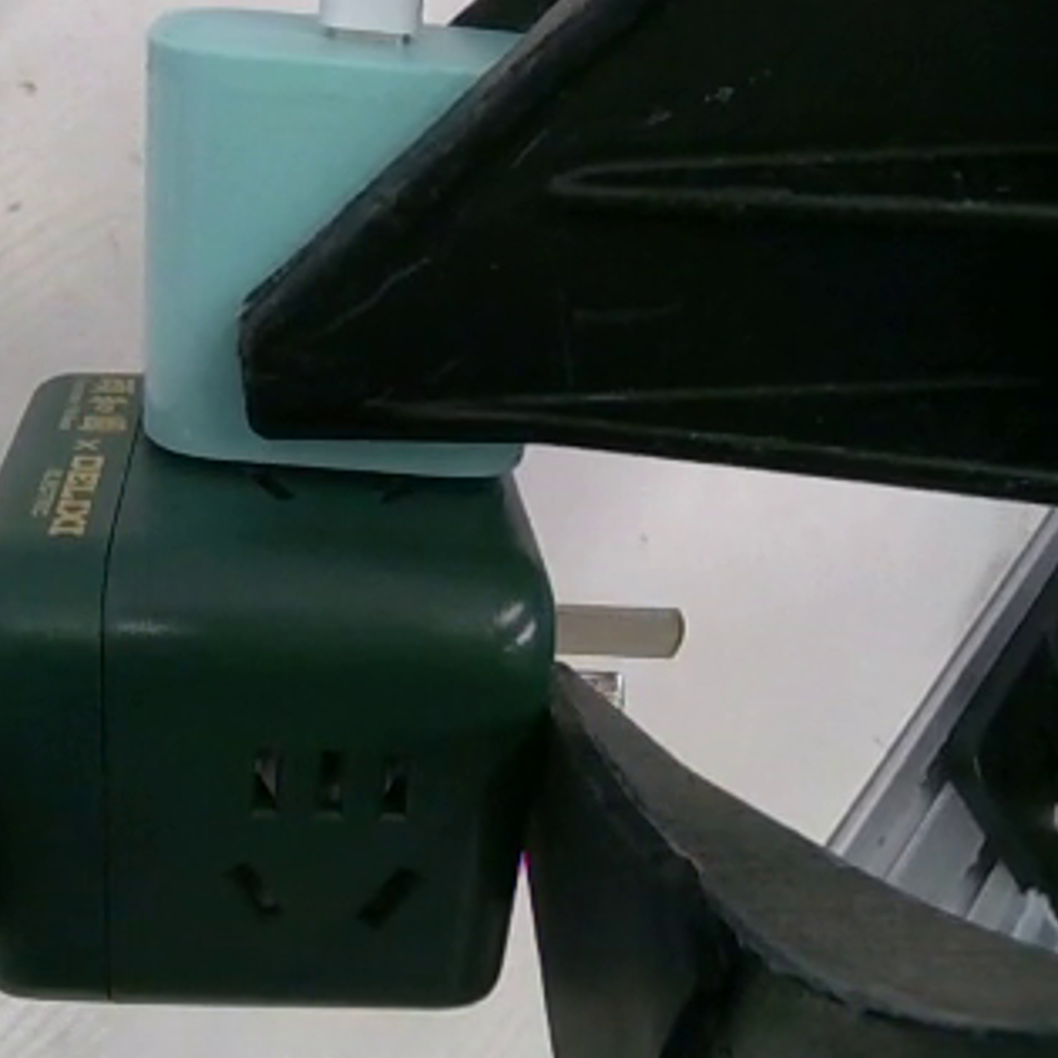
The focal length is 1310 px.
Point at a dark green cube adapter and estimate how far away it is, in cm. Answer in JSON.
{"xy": [253, 690], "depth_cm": 12.3}
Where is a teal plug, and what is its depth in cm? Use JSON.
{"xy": [283, 112], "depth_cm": 12.3}
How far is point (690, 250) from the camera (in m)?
0.111
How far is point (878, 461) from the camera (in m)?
0.112
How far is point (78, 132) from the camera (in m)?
0.278
